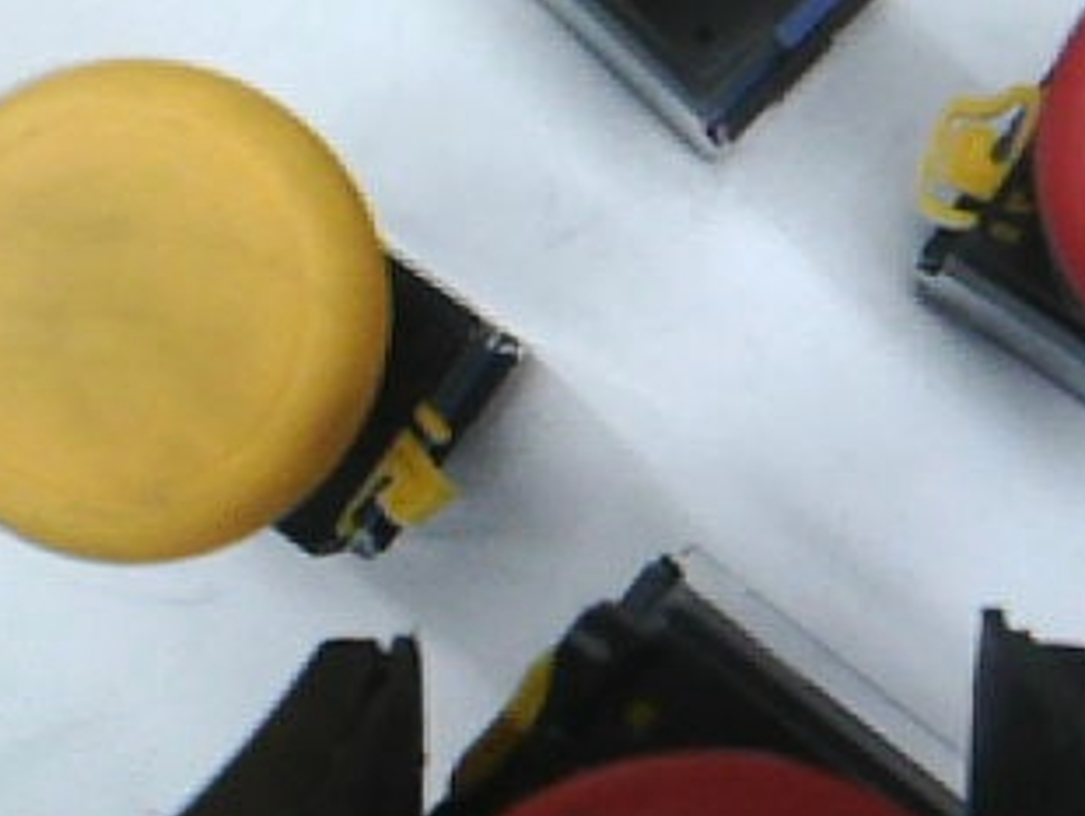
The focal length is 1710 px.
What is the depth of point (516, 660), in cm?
20.1
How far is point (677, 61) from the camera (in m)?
0.168
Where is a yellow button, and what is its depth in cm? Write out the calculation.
Location: (141, 306)
Endpoints: (138, 64), (138, 558)
Span in the image = 558 - 64 = 494 px
True span: about 3.7 cm
Depth = focal length * true span / span in the image = 1710 * 3.7 / 494 = 12.8 cm
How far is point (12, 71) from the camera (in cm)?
20.7
